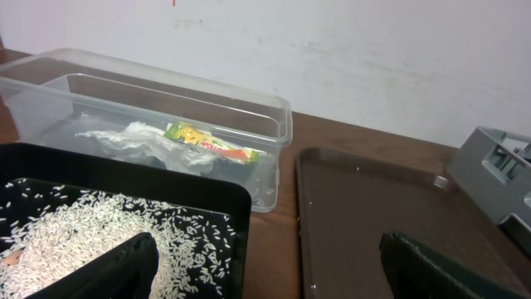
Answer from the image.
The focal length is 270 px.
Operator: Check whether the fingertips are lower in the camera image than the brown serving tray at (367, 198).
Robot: Yes
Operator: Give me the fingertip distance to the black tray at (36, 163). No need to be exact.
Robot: 317 millimeters
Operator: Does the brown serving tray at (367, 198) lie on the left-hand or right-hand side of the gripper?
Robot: Right
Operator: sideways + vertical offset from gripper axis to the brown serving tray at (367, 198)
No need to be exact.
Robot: Right: 152 millimeters and down: 172 millimeters
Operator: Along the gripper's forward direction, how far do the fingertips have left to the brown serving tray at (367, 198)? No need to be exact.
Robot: 263 millimeters
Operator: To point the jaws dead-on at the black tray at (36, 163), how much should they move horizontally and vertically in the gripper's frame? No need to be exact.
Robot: Left: 251 millimeters and down: 68 millimeters
